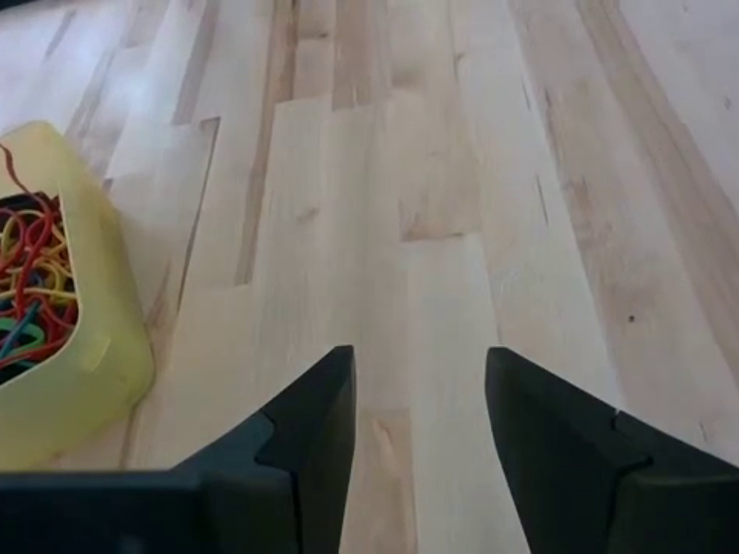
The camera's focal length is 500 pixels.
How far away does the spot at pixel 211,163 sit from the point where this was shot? Approximately 350 millimetres
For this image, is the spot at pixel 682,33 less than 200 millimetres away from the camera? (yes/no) No
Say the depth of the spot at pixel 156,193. Approximately 347 millimetres
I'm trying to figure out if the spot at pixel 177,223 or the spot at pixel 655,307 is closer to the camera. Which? The spot at pixel 655,307
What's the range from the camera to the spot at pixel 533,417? Approximately 80 millimetres
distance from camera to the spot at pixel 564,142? Approximately 285 millimetres
